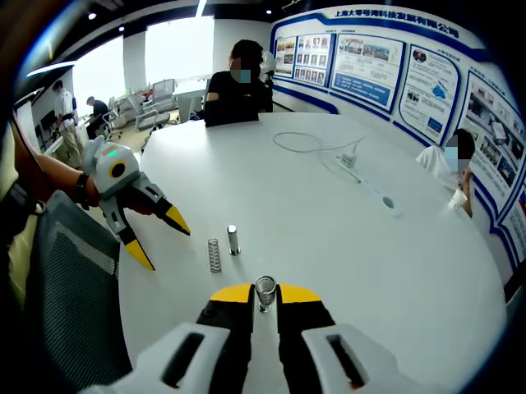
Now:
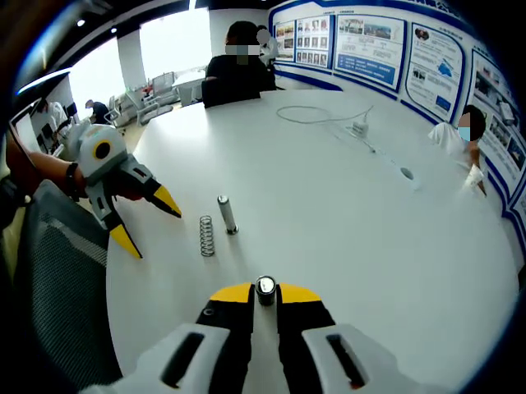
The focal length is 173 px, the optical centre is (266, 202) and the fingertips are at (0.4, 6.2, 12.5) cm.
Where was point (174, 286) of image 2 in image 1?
[186, 296]
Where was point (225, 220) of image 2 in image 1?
[230, 243]
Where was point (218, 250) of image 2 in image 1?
[224, 267]
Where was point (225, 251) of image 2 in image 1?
[231, 269]
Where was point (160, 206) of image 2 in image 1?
[171, 224]
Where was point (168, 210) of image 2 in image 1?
[179, 228]
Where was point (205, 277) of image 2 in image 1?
[213, 288]
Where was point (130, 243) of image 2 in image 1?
[144, 257]
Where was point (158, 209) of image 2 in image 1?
[168, 226]
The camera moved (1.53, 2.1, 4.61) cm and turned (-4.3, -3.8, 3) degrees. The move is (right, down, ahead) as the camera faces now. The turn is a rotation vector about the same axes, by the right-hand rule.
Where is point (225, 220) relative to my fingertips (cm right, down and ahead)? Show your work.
Same point in image 1: (230, 243)
Lens distortion: small
Without the rotation = (230, 243) rotated by (4.3, 3.8, -3) degrees = (244, 231)
Parallax in x = 244 - 225 = 19 px
Pixels from centre = 244 - 266 = -22 px
Depth = (focal length × move right - pixels from centre × move ahead) / parallax = (173 × 1.53 - (-22) × 4.61) / 19 = (264.69 - (-101.42)) / 19 = 366.11 / 19 = 19.3 cm
Right of the camera = (x - centre x) × depth / focal length = (225 - 266) × 19.3 / 173 = -4.6 cm
Down from the camera = (y - centre y) × depth / focal length = (220 - 202) × 19.3 / 173 = 2.0 cm
From the fingertips = (right, down, depth) - fingertips = (-4.6, 2.0, 19.3) - (0.4, 6.2, 12.5) = (-5.0, -4.2, 6.8) cm
Would the fingertips close on that exact spot? no
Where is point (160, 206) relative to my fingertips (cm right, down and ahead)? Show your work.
Same point in image 1: (171, 224)
Lens distortion: too large to triangulate
Depth by eye ≈ 21.4 cm
Right of the camera ≈ -15.0 cm
Down from the camera ≈ 0.6 cm
From the fingertips = (right, down, depth) - fingertips = (-15.0, 0.6, 21.4) - (0.4, 6.2, 12.5) = (-15.4, -5.6, 8.9) cm
Would the fingertips close on that exact spot? no
